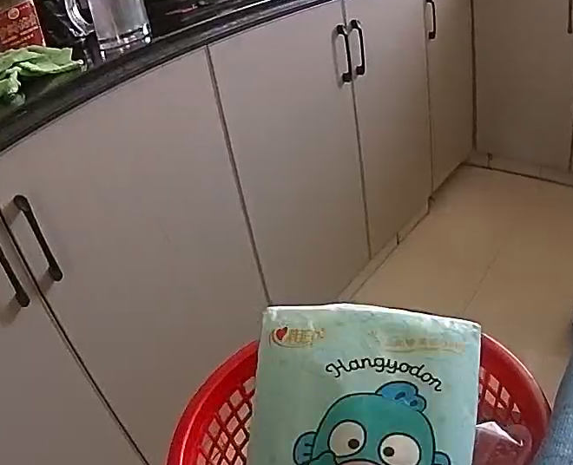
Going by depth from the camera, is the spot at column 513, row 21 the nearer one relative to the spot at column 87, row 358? No
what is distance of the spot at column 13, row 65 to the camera 65.3cm
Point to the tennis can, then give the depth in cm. Can't see any tennis can
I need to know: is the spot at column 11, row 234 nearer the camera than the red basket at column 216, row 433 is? No
